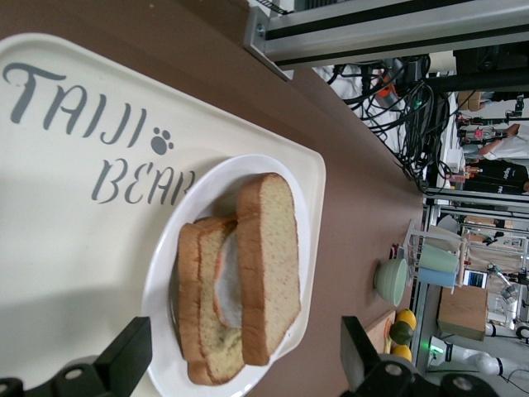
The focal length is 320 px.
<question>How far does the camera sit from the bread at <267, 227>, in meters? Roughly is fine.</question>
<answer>approximately 0.25 m</answer>
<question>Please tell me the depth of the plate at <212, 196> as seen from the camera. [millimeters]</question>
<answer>approximately 264 mm</answer>
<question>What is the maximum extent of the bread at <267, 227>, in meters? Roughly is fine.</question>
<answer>approximately 0.14 m</answer>
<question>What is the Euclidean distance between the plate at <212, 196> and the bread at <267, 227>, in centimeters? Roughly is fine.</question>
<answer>approximately 5 cm</answer>
